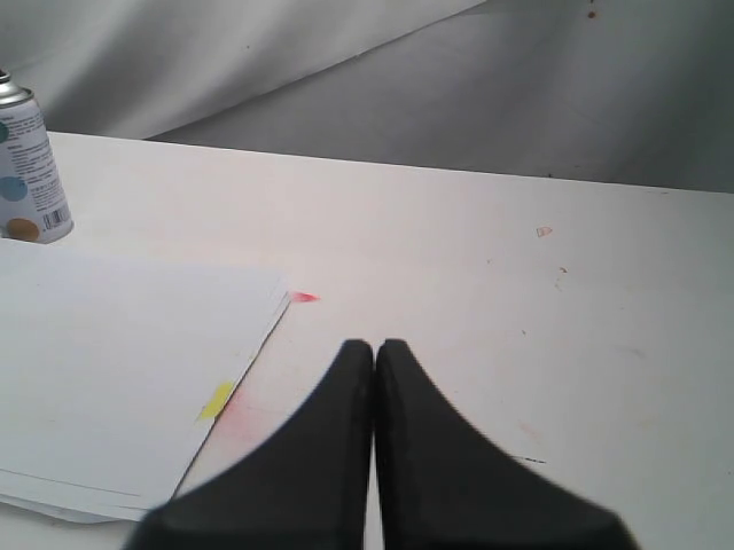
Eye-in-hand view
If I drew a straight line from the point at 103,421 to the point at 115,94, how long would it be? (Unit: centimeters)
84.0 cm
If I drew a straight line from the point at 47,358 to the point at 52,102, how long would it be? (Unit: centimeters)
83.1 cm
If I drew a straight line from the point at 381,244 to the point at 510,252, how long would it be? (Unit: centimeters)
11.9 cm
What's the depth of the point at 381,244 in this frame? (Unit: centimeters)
53.0 cm
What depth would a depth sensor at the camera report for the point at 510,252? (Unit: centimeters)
51.9 cm
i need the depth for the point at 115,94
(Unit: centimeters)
103.0 cm
